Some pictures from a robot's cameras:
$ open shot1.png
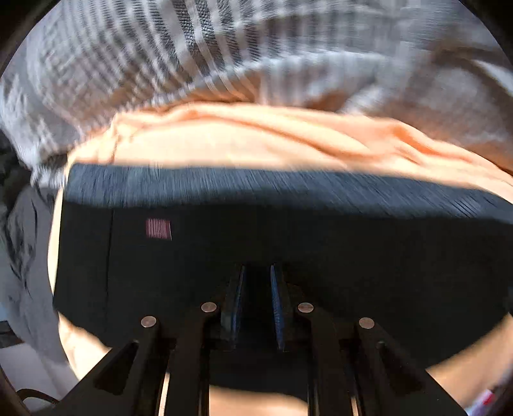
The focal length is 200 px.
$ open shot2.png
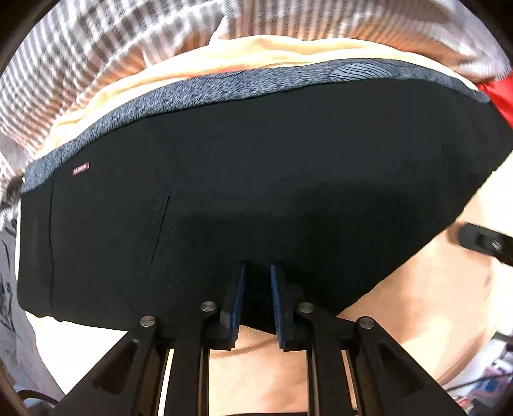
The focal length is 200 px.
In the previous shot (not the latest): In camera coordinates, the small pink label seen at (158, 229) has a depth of 14.2 cm.
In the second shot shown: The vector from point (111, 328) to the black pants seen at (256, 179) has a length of 19.1 cm.
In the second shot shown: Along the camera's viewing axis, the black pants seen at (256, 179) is 15.0 cm out.
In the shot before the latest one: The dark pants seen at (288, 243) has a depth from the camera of 13.4 cm.
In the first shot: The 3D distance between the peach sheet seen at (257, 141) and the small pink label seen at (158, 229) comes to 11.1 cm.
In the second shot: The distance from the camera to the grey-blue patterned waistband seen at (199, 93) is 16.7 cm.
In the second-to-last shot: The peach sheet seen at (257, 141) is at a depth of 16.4 cm.
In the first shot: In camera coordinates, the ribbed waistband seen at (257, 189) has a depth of 14.6 cm.
